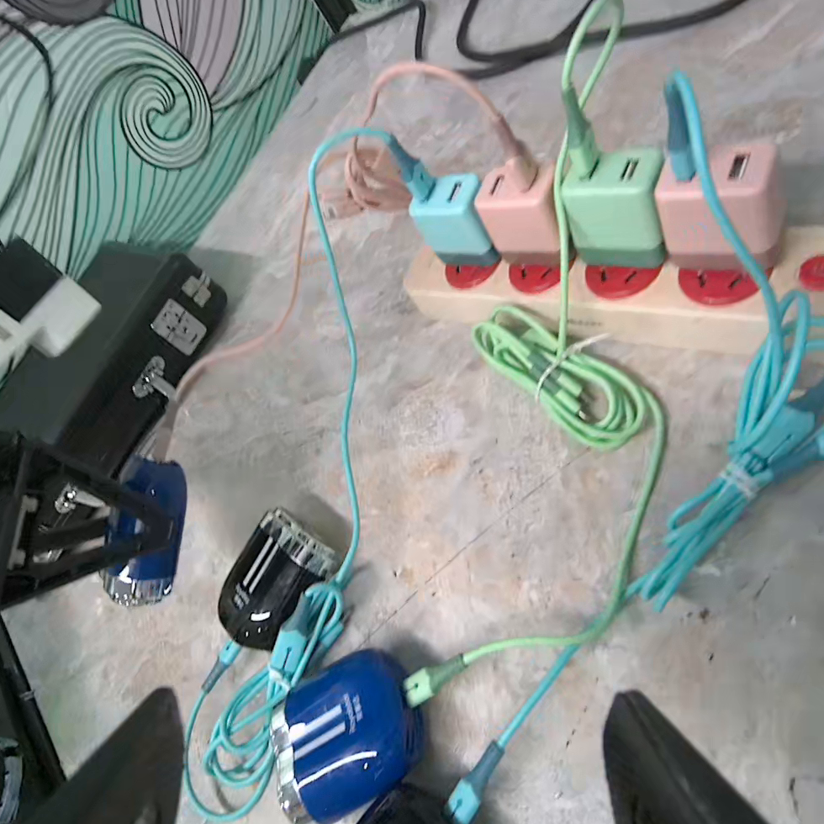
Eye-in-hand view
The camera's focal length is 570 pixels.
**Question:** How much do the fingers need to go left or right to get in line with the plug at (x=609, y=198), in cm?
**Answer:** The sideways correction needed to align the end effector with the plug at (x=609, y=198) is 9.6 centimetres right.

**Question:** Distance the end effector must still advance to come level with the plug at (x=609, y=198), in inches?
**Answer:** Moving straight along its axis, the tool tip reaches the level of the plug at (x=609, y=198) after 7.8 inches.

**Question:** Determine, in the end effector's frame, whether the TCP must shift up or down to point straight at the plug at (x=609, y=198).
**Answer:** In the gripper's frame, the vertical direction toward the plug at (x=609, y=198) is up.

